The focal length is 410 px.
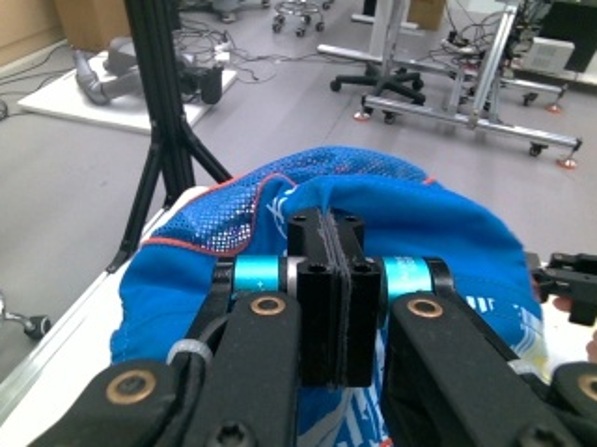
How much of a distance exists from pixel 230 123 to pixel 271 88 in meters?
0.43

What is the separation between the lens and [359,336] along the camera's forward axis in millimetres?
88

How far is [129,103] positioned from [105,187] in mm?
615

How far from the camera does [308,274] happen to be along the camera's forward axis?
0.09 metres

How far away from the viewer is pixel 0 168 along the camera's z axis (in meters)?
1.57

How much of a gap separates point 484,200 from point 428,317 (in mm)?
1660

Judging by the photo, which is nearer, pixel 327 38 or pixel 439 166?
pixel 439 166

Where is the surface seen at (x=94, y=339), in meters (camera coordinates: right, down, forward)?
(-0.204, 0.116, 0.395)

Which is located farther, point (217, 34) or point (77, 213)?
point (217, 34)

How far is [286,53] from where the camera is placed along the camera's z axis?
2563 millimetres

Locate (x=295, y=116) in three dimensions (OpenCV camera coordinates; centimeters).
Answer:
(-1.5, -52.4, 197.8)

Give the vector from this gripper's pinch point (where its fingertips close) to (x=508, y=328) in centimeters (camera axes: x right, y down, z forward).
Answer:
(7.3, 3.2, 4.0)

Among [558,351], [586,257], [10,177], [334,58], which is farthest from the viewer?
[334,58]

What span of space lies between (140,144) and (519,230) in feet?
5.07

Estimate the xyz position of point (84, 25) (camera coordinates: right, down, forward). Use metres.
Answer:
(-1.271, -1.183, 2.345)

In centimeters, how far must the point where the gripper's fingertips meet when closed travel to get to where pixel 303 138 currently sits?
176.0

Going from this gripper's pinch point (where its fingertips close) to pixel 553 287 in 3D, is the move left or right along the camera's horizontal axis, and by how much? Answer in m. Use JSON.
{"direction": "right", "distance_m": 0.193}

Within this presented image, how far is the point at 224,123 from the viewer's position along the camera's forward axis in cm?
190.4

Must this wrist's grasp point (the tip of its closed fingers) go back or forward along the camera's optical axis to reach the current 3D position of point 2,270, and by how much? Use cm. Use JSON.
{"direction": "forward", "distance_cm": 109.7}

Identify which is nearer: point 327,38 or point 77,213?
point 77,213

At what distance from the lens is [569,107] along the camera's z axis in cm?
219.0

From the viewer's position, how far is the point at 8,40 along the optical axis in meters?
2.24

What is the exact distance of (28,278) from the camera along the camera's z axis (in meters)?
1.20

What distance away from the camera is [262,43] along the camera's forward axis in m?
2.65

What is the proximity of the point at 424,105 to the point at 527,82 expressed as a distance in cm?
60.3

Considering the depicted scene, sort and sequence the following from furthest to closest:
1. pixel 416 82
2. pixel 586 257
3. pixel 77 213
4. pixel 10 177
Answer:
1. pixel 416 82
2. pixel 10 177
3. pixel 77 213
4. pixel 586 257

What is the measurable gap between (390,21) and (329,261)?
2343 millimetres
